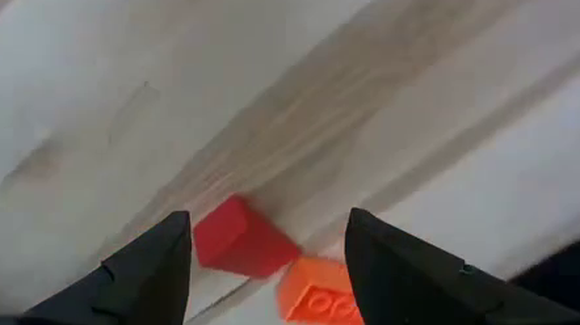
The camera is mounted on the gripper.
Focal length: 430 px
**Question:** What lateral offset do the fingertips have to make up to be aligned with the orange block at pixel column 315, row 296 (millimetres)?
**Answer:** 41 mm to the right

**Question:** fingertips—the red block at pixel column 242, row 247 distance (millimetres)?
**Answer:** Roughly 112 mm

**Question:** Tell me whether the orange block at pixel column 315, row 296 is above or below the gripper axis in the wrist view, and how far. Answer in millimetres.
**Answer:** 104 mm down

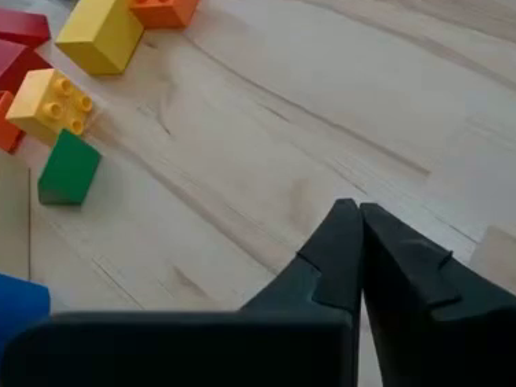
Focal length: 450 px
**Question:** What lateral offset do the fingertips have to make up to be aligned with the small red block at pixel column 14, row 25 (millimetres)?
**Answer:** 225 mm to the left

**Question:** fingertips—the green block at pixel column 72, row 165 distance (millimetres)?
**Answer:** Roughly 182 mm

**Question:** Tell me whether the small red block at pixel column 14, row 25 is above or below the gripper axis in the wrist view, and how far. Answer in millimetres.
**Answer:** 25 mm up

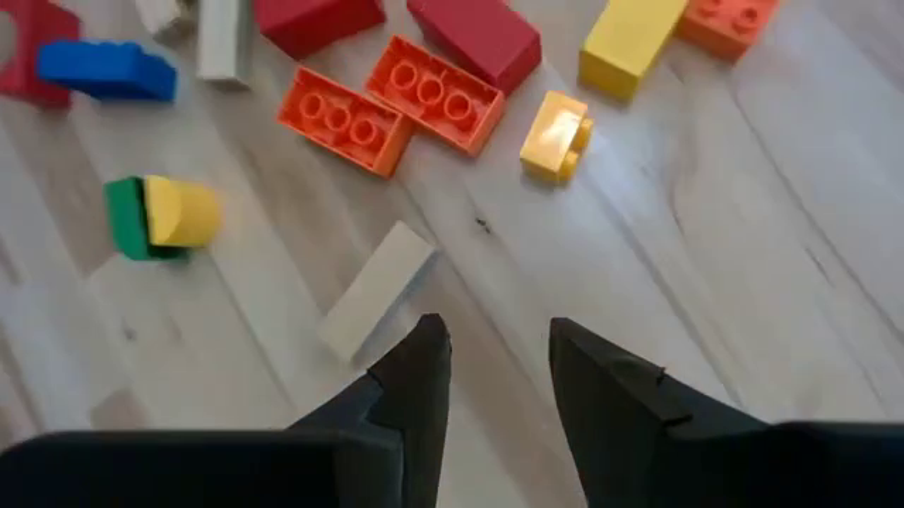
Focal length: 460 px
**Question:** What lateral offset do the fingertips have to make up to be aligned with the small green block at pixel column 123, row 191 (millimetres)?
**Answer:** 195 mm to the left

**Question:** fingertips—the orange block at pixel column 415, row 82 distance (millimetres)?
**Answer:** Roughly 158 mm

**Question:** Tell me whether the small yellow block at pixel column 557, row 140 is above or below the gripper axis in the wrist view, and how far. Answer in millimetres.
**Answer:** 33 mm up

